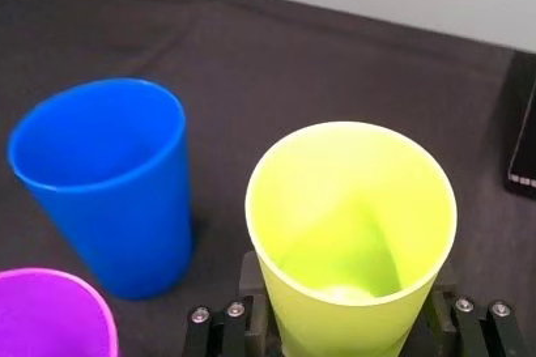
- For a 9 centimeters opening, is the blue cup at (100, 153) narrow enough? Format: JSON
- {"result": true}
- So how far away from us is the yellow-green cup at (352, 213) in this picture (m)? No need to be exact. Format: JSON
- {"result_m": 0.17}
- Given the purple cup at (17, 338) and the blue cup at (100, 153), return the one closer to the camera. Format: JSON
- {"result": "purple cup"}
